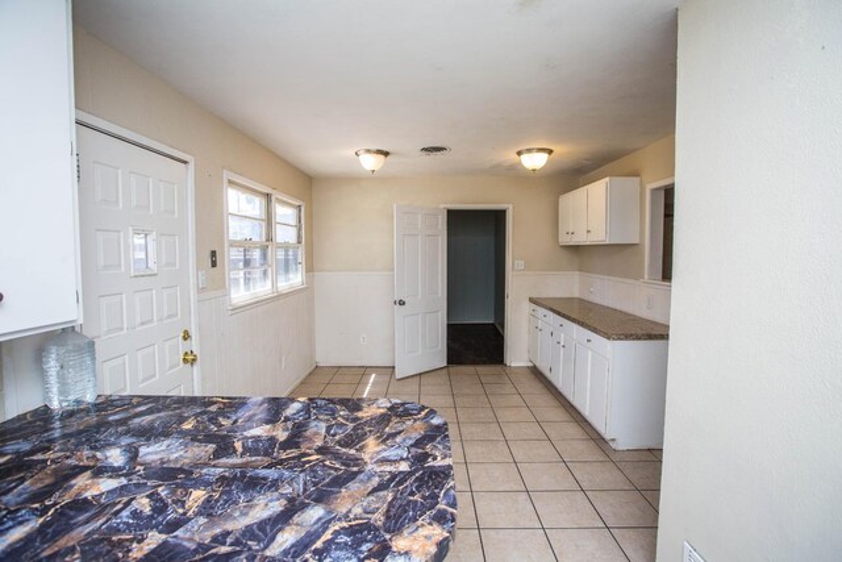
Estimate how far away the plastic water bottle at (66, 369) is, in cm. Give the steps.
Opposite edges: (69, 327), (69, 407)
Actual size ≈ 30.4 cm
Size in pixels = 407 - 327 = 80 px
Focal length ≈ 400 px
Depth = focal length × actual size / size in pixels = 400 × 30.4 / 80 = 152.0 cm
